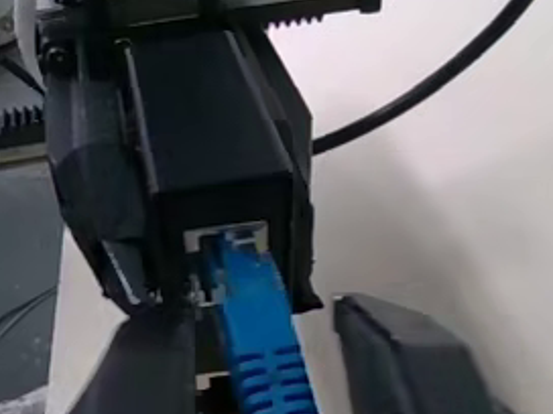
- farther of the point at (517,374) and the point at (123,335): The point at (517,374)
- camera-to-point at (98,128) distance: 0.13 metres
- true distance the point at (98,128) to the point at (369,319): 0.06 metres
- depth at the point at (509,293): 0.25 metres
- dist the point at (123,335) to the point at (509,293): 0.18 metres
